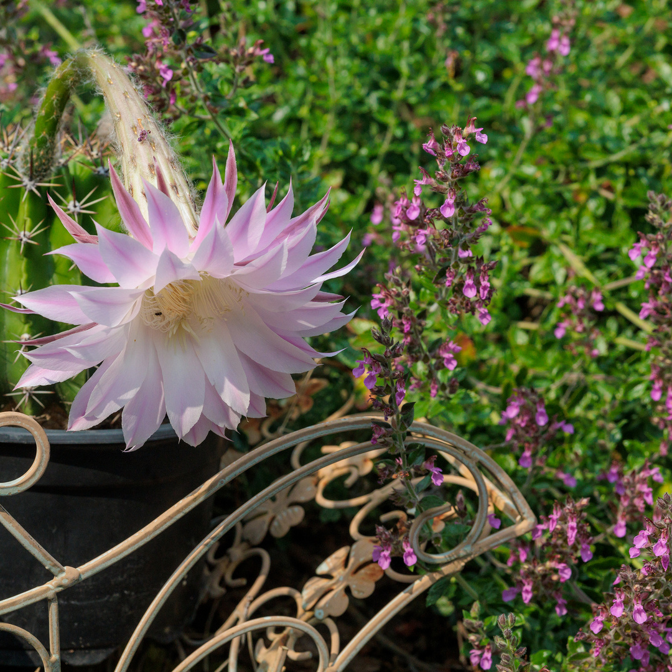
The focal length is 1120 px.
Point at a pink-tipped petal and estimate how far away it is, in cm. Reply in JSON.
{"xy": [145, 404], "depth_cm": 32.6}
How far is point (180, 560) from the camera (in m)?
0.409
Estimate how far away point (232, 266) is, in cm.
30.4
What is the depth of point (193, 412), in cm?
32.3
